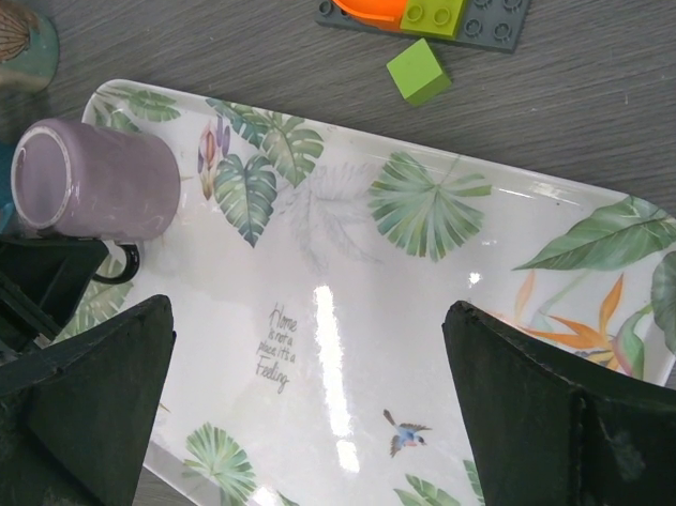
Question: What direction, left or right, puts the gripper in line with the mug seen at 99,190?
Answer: Left

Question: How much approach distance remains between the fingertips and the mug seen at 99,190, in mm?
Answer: 156mm

